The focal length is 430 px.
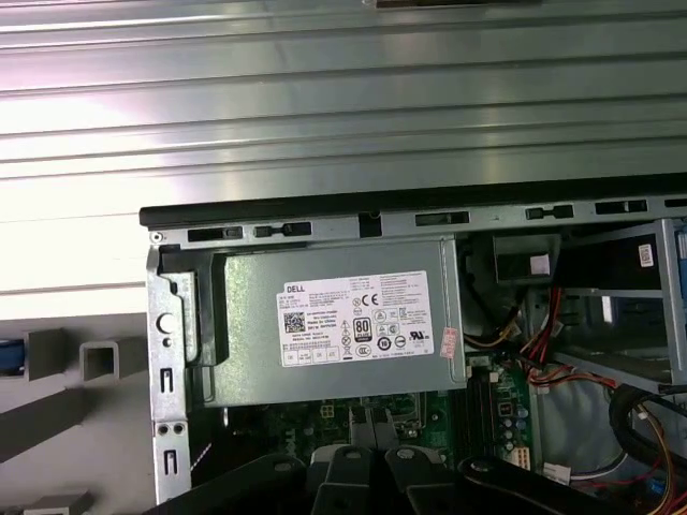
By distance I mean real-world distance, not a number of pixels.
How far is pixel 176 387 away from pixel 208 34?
0.329m

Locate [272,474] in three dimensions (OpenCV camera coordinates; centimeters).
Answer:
(-1.7, 5.0, 10.0)

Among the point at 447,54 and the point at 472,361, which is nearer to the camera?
the point at 472,361

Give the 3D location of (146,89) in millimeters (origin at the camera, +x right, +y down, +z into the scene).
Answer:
(-178, -157, 381)

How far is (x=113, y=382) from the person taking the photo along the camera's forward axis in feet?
1.185

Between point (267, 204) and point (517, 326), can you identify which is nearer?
point (267, 204)

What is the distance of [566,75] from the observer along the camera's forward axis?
1.276 ft

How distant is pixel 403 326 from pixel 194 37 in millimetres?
336

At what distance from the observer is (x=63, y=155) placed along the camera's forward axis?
37.7cm

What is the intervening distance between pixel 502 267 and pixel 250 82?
0.286 meters

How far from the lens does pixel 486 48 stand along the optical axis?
0.389 meters

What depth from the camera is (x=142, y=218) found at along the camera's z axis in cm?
20.1

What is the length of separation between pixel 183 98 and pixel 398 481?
381 mm

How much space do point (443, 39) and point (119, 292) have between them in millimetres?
372

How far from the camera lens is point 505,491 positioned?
3.66 inches

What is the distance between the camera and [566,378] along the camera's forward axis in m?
0.341

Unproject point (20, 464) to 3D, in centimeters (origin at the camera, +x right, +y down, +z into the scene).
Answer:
(-27.2, 16.9, 35.4)

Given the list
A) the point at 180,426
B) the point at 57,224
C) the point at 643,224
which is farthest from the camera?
the point at 57,224

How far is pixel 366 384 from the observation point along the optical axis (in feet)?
0.702

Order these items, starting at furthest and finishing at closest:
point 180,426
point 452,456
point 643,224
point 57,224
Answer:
point 57,224 > point 452,456 > point 643,224 > point 180,426

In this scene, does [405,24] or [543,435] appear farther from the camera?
[405,24]

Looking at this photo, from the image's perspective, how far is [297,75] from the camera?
384mm

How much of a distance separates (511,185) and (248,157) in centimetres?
24.5
